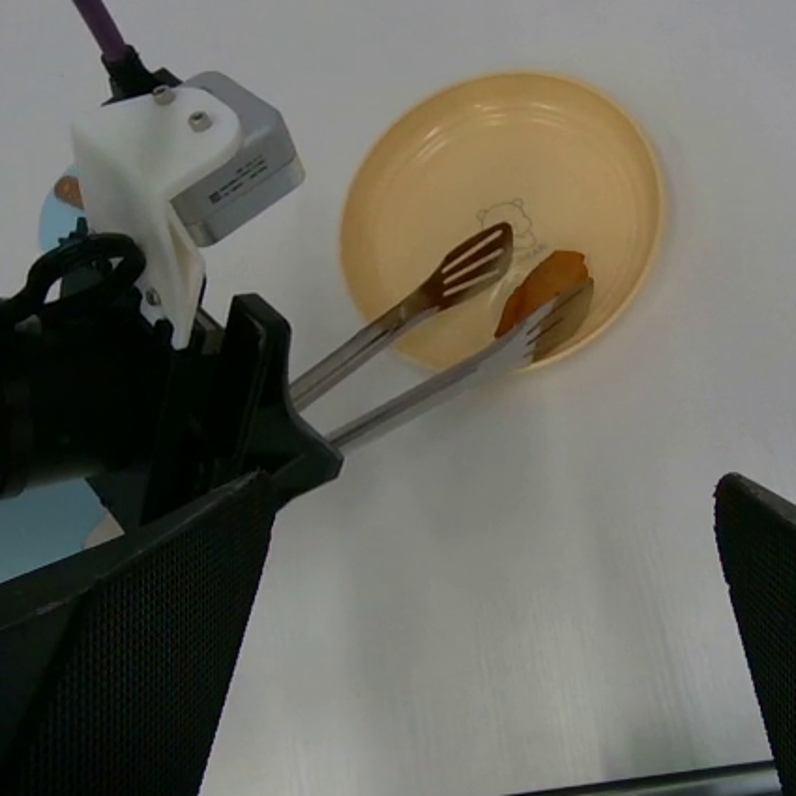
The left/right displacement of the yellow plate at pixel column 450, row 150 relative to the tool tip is 1.2 inches to the left.
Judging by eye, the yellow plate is 18.7 inches from the camera.
